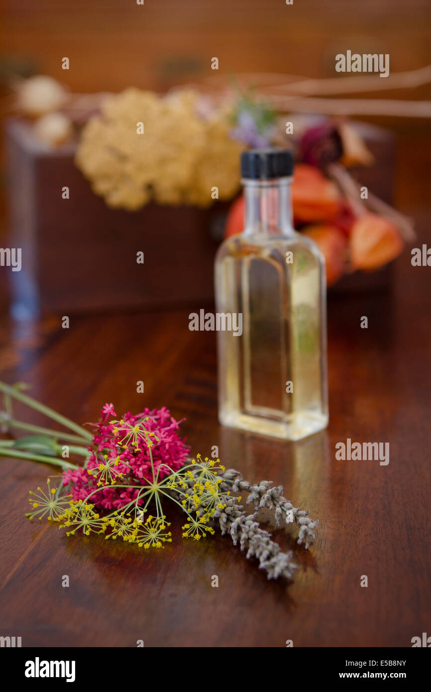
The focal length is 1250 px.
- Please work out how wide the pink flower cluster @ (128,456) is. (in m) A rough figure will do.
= 0.06
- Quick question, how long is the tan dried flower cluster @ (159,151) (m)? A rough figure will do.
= 0.11
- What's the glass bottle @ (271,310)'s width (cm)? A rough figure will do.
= 6
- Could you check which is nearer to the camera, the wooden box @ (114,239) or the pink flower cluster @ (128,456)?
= pink flower cluster
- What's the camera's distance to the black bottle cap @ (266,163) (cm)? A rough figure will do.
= 61
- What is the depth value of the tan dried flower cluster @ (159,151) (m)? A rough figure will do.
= 0.82
